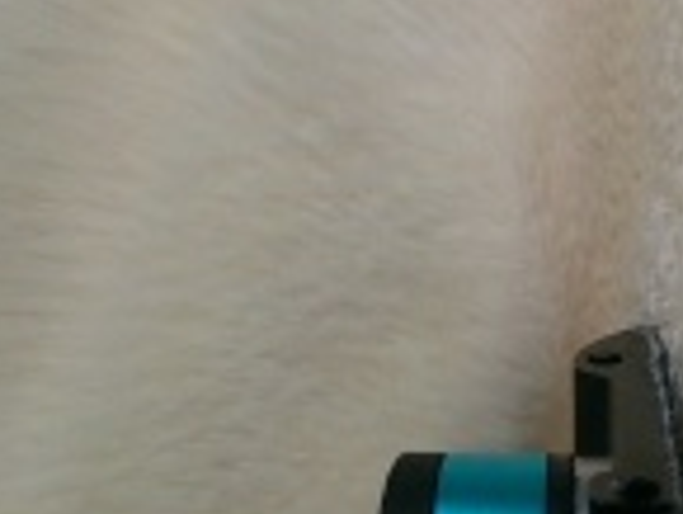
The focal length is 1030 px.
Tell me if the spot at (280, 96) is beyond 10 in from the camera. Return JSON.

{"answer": false}

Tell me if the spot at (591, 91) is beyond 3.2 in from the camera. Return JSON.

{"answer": true}

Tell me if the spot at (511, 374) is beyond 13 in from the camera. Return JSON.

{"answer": false}

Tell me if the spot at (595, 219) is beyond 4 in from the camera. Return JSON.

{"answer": true}

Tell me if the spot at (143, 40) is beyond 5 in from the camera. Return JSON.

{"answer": true}

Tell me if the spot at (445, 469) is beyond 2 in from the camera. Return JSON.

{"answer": true}

